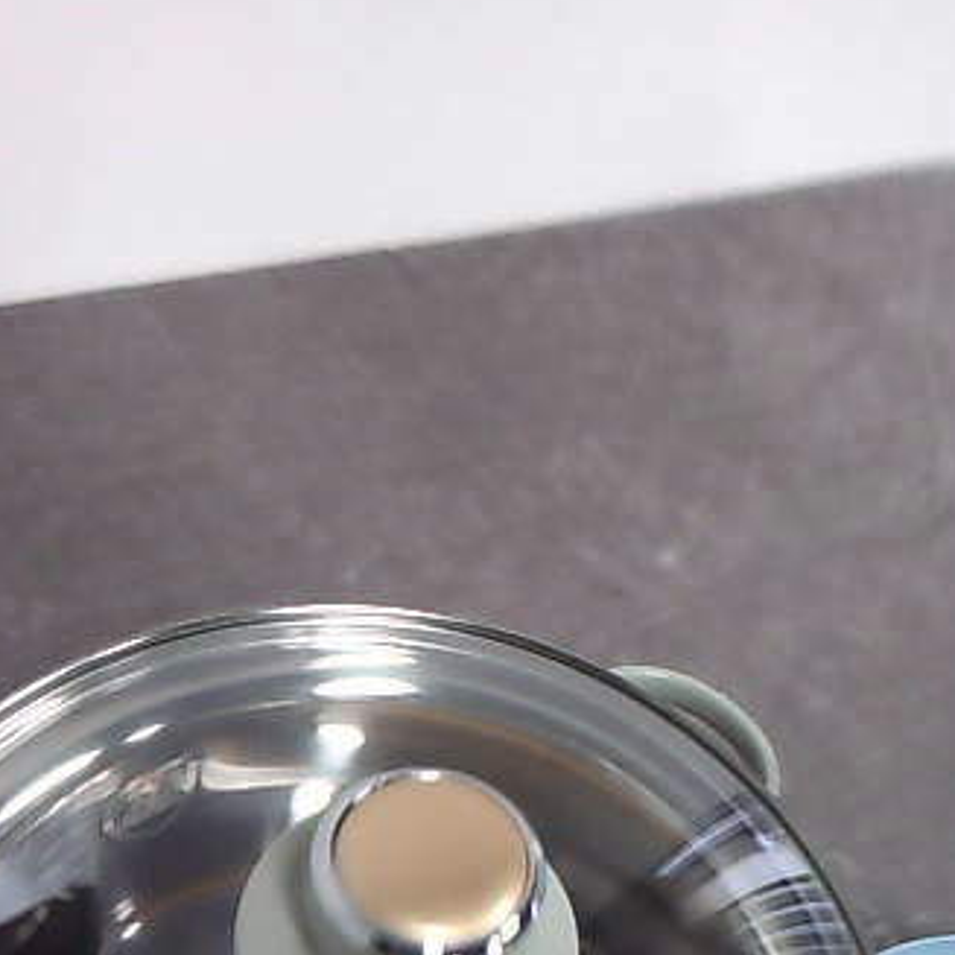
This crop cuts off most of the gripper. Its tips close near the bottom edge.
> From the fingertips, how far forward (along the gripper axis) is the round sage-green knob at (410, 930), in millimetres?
99 mm.
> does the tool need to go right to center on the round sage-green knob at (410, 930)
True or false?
False.
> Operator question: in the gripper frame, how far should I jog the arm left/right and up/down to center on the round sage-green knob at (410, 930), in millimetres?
26 mm left; 63 mm down.
